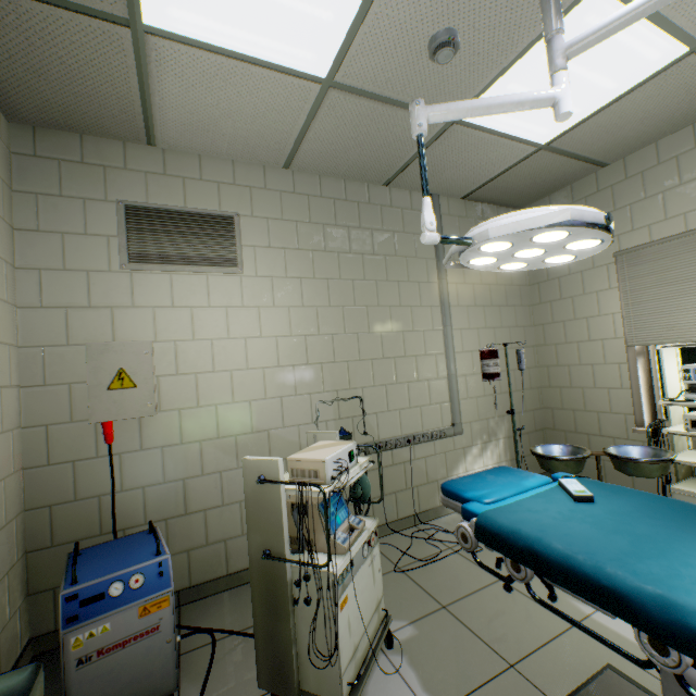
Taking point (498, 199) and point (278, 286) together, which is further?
point (498, 199)

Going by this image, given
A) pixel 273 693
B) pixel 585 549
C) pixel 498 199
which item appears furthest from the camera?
pixel 498 199

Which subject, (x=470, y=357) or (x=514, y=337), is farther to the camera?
(x=514, y=337)

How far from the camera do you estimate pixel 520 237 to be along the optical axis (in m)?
1.40

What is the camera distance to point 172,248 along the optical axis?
2574mm

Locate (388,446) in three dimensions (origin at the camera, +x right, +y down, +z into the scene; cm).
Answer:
(37, 90, 320)

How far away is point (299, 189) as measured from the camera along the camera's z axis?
3066 millimetres

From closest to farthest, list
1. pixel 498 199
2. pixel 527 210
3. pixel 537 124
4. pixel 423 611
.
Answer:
pixel 527 210
pixel 423 611
pixel 537 124
pixel 498 199

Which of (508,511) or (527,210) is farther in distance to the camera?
(508,511)

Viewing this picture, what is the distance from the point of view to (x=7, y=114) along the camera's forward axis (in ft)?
7.08

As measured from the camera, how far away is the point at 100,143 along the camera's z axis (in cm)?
244

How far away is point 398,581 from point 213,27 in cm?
350

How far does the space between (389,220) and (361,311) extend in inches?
39.4

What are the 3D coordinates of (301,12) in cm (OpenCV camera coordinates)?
(-22, -163, 169)

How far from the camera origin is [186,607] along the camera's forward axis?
2395mm

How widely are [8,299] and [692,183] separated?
16.6 ft

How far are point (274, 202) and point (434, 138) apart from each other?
1.40 meters

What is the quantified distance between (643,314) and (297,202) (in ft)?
10.9

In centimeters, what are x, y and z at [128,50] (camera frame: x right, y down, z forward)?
(-114, -155, 181)

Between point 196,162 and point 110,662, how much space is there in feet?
10.0

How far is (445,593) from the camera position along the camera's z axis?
2.31 meters

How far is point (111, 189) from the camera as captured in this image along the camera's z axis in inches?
96.4

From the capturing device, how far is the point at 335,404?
305cm
